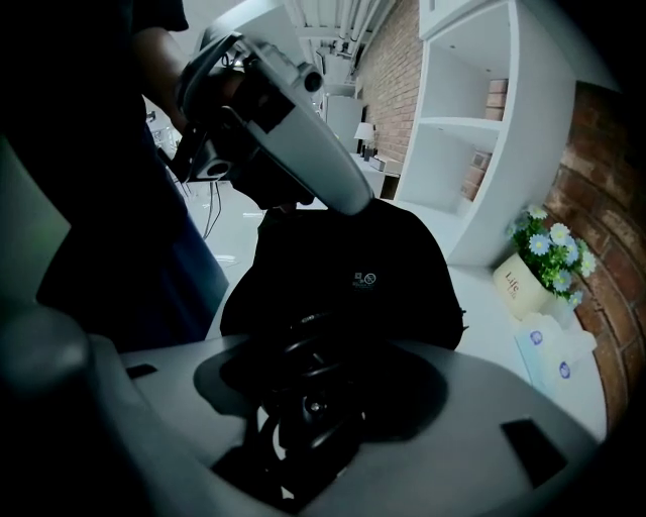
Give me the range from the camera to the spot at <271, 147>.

I'd estimate 6.3 centimeters.

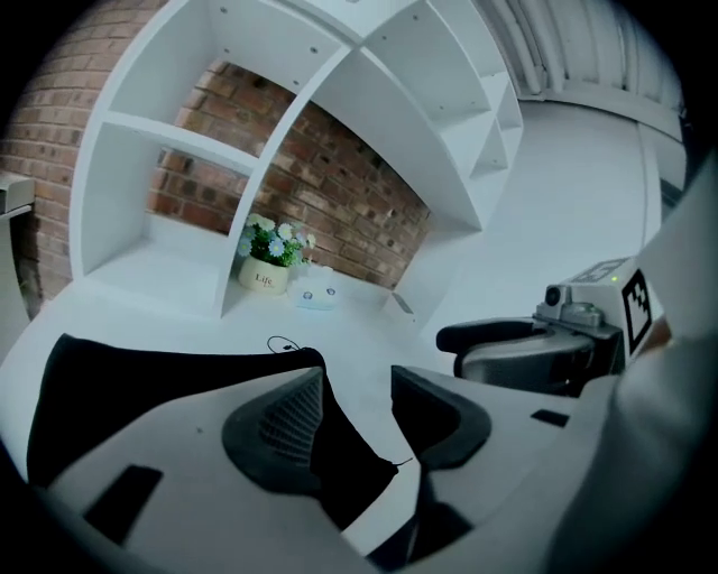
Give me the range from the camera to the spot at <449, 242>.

I'd estimate 68.3 centimeters.

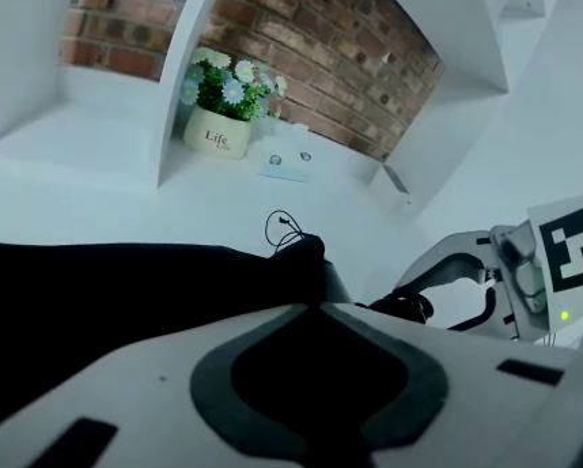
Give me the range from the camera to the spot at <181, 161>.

I'd estimate 30.0 centimeters.

